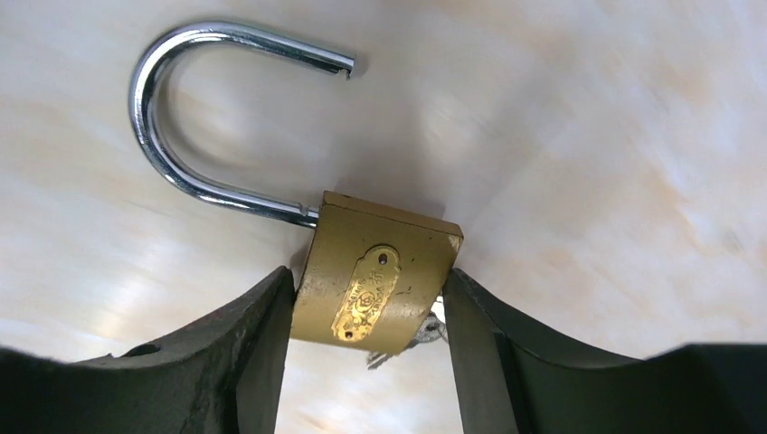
Distance, please: fingertips to the padlock at 384,249.
Answer:
2.1 cm.
Does the end effector need a leftward or rightward shift to align with the key at 432,330?
Answer:
Right.
